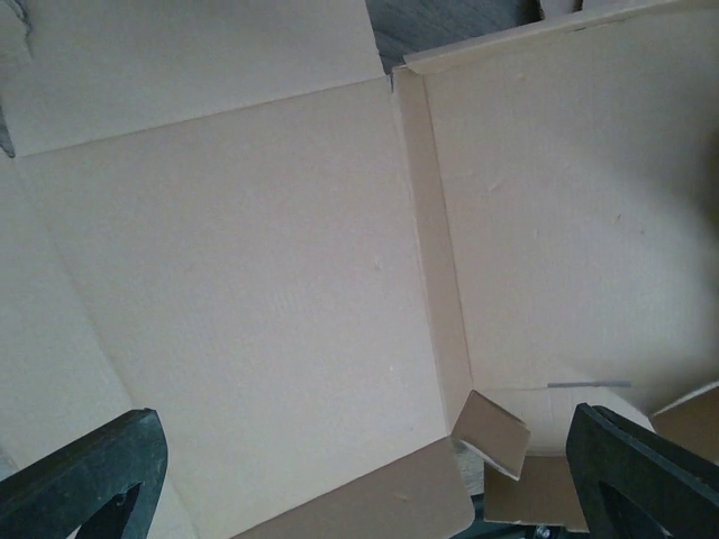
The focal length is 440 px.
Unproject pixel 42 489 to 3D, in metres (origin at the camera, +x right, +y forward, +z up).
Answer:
(-0.045, 0.061, -0.030)

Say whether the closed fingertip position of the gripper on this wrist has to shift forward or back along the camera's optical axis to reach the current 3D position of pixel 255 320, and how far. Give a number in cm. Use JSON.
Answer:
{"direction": "forward", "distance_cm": 16.8}

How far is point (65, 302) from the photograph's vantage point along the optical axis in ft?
0.694

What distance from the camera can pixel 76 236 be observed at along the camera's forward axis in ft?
0.683

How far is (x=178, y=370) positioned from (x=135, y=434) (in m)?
0.175

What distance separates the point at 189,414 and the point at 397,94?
232 millimetres

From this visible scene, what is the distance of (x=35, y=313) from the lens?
20.6cm

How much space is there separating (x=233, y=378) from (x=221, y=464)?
0.057 meters

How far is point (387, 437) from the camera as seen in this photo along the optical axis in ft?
1.107

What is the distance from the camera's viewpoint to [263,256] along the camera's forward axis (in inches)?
10.13

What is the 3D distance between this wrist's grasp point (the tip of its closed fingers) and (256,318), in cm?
18.1

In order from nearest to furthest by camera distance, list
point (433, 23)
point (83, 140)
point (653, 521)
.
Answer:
point (653, 521) < point (83, 140) < point (433, 23)

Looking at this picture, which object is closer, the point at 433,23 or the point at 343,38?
the point at 343,38

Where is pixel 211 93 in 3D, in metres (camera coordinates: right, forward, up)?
(-0.078, 0.225, 0.092)

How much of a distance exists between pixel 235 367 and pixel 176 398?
0.117 feet

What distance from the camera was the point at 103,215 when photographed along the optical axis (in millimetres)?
212

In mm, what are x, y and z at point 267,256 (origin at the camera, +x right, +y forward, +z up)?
(-56, 259, 10)

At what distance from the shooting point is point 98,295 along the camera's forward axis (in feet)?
0.716

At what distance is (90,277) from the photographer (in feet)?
0.704

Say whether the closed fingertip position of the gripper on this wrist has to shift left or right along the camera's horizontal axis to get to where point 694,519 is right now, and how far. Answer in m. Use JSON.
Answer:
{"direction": "right", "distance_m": 0.045}

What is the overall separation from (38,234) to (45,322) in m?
0.043

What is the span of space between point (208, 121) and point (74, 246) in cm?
8.9

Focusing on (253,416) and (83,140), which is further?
(253,416)

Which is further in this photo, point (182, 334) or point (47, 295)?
point (182, 334)

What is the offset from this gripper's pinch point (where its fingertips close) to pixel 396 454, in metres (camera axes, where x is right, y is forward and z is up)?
(0.025, 0.251, -0.108)

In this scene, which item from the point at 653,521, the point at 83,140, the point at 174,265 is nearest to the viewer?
the point at 653,521

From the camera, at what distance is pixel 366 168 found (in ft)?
0.916
